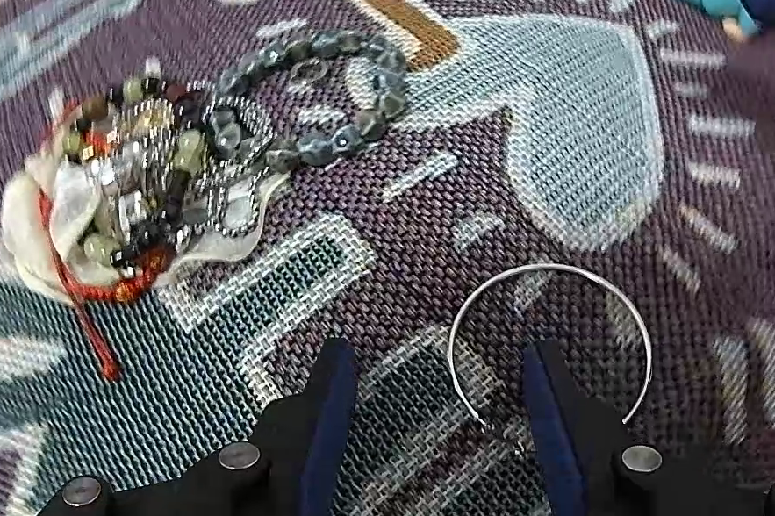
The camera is 12.6 centimetres above the table.
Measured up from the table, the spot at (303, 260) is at 0.0 centimetres.
